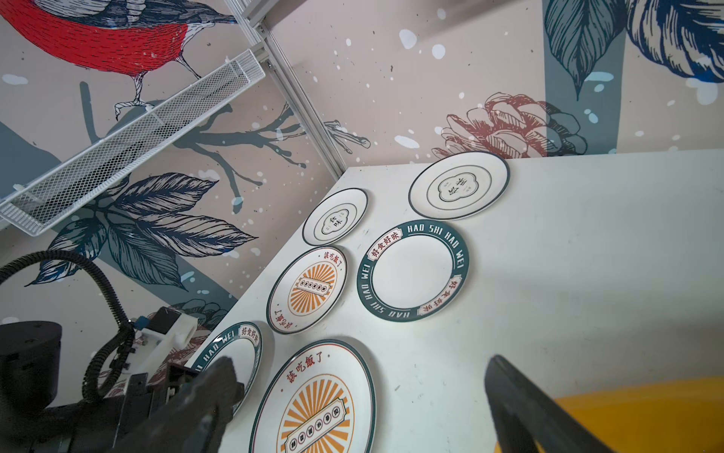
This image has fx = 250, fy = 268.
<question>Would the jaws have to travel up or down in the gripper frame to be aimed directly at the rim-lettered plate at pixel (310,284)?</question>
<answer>In the gripper frame, pointing straight at the rim-lettered plate at pixel (310,284) requires the gripper to move down.</answer>
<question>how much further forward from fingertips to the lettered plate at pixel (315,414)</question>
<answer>It's 12.8 centimeters.</answer>
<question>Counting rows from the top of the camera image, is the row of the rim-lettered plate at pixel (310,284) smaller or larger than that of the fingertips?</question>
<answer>The row number is smaller for the rim-lettered plate at pixel (310,284).</answer>
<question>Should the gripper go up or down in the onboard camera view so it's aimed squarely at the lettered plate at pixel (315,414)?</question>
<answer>Go down to aim at the lettered plate at pixel (315,414).</answer>
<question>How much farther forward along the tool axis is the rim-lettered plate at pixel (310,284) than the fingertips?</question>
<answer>Something like 33.5 centimeters.</answer>
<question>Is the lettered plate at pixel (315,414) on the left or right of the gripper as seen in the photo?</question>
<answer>Left for the lettered plate at pixel (315,414).</answer>
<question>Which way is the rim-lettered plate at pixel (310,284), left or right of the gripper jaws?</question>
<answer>left</answer>
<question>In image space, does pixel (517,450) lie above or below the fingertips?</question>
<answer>In the camera image, pixel (517,450) is below the fingertips.</answer>
